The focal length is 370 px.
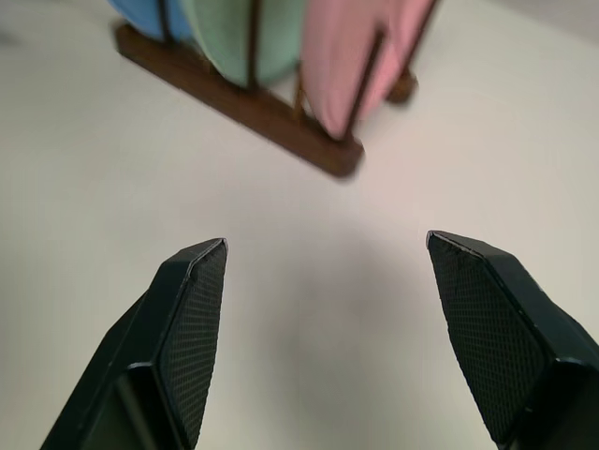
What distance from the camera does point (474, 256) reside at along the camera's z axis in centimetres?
7.7

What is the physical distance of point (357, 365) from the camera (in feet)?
0.52

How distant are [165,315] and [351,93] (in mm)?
169

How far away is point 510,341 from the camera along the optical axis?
0.212ft

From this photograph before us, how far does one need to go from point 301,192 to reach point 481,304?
16.9cm

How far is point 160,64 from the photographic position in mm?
262

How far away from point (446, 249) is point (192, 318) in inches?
2.41

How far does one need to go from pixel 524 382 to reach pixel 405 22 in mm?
188

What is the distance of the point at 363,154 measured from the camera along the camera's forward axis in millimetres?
251

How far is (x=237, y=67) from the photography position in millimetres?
238

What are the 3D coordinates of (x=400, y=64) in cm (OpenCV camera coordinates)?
(6.1, -9.5, 21.4)

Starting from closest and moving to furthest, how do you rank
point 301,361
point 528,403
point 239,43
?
1. point 528,403
2. point 301,361
3. point 239,43

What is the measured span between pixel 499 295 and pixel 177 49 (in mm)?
275

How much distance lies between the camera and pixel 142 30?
0.26 meters

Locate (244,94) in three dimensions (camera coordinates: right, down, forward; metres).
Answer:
(-0.034, -0.090, 0.252)

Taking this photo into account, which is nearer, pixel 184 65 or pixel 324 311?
pixel 324 311

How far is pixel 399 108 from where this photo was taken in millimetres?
293

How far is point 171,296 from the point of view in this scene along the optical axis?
6.7cm

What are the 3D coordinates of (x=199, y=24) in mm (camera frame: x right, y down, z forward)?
(-53, -113, 205)

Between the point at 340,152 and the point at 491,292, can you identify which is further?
the point at 340,152

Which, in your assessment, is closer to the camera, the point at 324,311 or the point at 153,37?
the point at 324,311

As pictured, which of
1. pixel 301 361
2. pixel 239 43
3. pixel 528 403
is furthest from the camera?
pixel 239 43

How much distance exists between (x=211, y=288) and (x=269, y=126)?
7.14 inches
